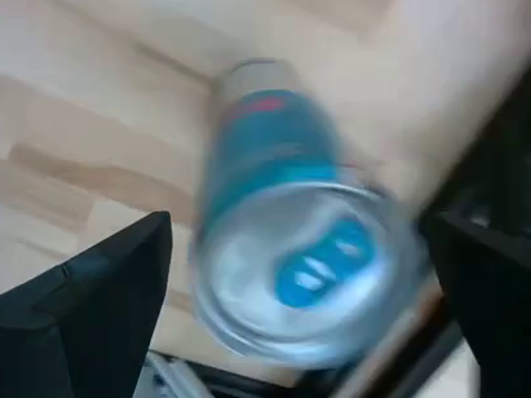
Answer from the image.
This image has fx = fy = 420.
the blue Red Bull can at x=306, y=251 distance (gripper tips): 17 mm.
